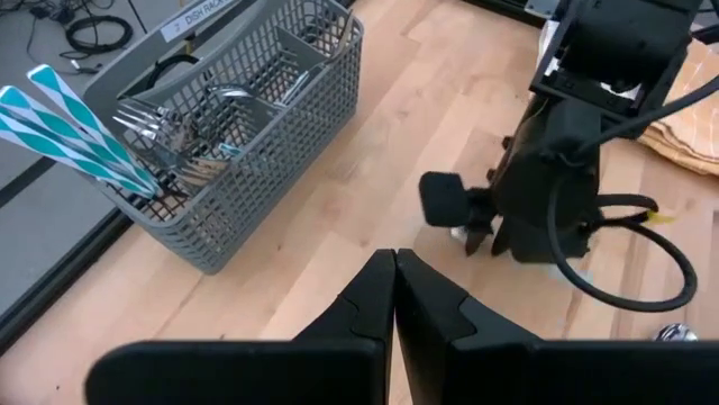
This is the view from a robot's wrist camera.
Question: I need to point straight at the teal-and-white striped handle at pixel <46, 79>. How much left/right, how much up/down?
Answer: Slide 21.3 cm left and 5.3 cm up.

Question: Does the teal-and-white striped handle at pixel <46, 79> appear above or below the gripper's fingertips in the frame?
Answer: In the frame, the teal-and-white striped handle at pixel <46, 79> is above the gripper's fingertips.

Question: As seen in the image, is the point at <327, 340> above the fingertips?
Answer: No.

